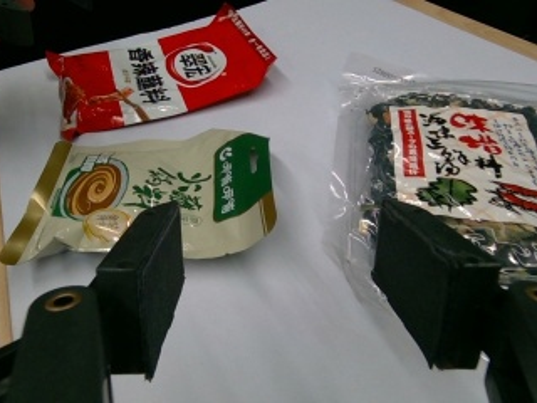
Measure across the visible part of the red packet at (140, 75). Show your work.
Real size ≈ 20.7 cm
Edge pixels: (61, 98), (263, 42)
Apparent size = √((263 − 61)² + (98 − 42)²) = 210 px
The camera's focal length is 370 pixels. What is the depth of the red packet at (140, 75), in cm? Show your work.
Depth = focal length × real size ÷ apparent size = 370 × 20.7 ÷ 210 = 36.5 cm
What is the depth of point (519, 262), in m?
0.191
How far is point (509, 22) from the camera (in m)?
1.290
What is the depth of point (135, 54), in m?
0.402
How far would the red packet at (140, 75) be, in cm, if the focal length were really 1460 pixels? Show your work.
Depth = focal length × real size ÷ apparent size = 1460 × 20.7 ÷ 210 = 143.9 cm
